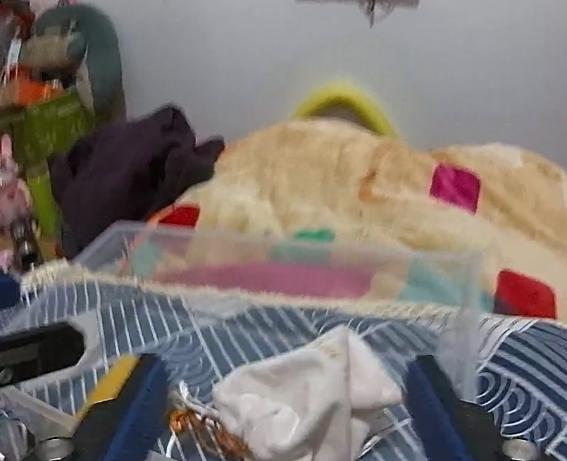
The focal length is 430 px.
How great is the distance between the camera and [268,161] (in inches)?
30.95

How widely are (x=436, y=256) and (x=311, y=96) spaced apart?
138.5cm

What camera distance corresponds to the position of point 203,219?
0.683 metres

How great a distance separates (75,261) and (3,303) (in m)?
0.090

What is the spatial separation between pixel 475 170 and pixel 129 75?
1505 millimetres

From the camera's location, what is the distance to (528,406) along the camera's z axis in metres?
0.203

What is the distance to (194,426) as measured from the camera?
233mm

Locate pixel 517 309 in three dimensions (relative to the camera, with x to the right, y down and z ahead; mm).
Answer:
(281, 91, 463)

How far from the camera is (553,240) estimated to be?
1.974 feet

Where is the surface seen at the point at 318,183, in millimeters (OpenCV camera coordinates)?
(59, -78, 724)

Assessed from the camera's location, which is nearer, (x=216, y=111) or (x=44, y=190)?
(x=44, y=190)

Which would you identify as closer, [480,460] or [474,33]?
[480,460]

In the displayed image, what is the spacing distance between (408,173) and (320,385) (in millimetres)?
577

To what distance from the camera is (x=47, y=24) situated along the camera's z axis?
152.9 centimetres

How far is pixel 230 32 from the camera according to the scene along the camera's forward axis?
148.8 centimetres

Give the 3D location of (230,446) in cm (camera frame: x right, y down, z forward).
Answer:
(-2.9, 11.6, 21.4)

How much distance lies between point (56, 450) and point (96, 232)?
27.69 inches

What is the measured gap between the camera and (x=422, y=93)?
55.08 inches

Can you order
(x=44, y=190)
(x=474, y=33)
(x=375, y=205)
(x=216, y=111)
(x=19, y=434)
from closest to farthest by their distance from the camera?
(x=19, y=434)
(x=375, y=205)
(x=44, y=190)
(x=474, y=33)
(x=216, y=111)

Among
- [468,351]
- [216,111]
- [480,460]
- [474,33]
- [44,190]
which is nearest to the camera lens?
[480,460]

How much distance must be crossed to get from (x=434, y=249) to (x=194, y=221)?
0.365 metres

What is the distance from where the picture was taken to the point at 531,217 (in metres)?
0.632

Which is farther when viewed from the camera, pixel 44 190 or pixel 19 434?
pixel 44 190
